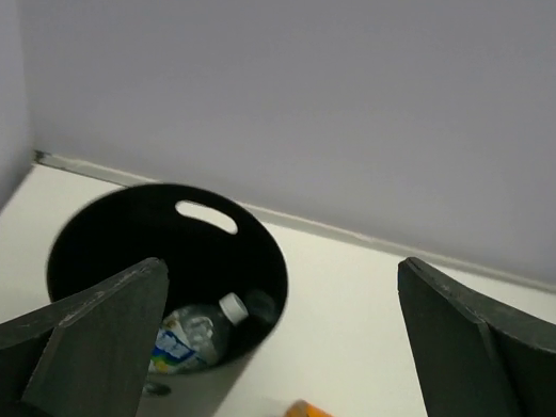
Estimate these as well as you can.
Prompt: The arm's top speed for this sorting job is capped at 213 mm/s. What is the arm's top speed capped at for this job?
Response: The arm's top speed is capped at 213 mm/s.

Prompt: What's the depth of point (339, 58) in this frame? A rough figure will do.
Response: 611 mm

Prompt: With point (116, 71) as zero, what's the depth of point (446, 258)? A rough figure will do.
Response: 237 mm

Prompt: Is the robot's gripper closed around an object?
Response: No, the gripper's jaws are open and holding nothing.

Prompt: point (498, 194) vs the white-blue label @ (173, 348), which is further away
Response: Point (498, 194)

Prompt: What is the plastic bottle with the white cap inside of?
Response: A black bin

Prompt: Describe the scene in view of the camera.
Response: A black container with a cut-out handle sits on a white surface, with a clear plastic bottle inside it. A plain grey wall or panel rises behind it, and a small part of an orange object shows at the bottom edge. Two dark gripper fingers reach in from the left and right.

